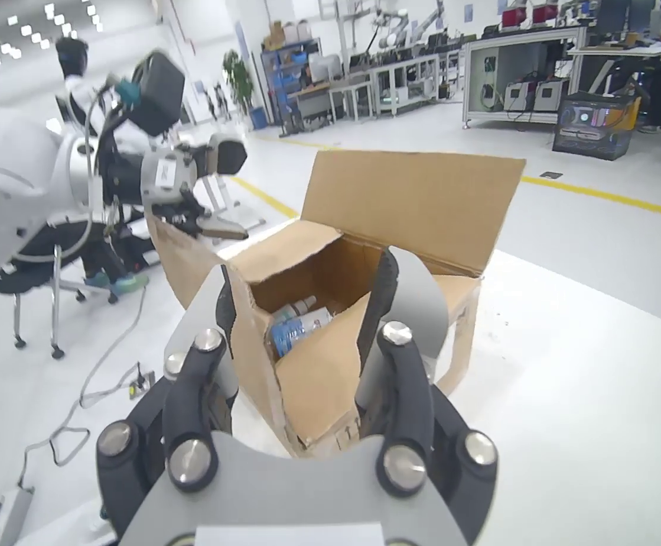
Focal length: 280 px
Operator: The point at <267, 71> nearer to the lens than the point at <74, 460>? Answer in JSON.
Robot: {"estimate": false}
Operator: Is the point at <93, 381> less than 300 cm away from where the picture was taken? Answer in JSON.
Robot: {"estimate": true}
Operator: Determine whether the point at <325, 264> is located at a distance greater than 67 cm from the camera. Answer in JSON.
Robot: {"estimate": false}
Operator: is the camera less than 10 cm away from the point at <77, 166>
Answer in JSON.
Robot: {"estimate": false}
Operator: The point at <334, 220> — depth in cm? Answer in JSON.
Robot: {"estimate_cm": 45.4}
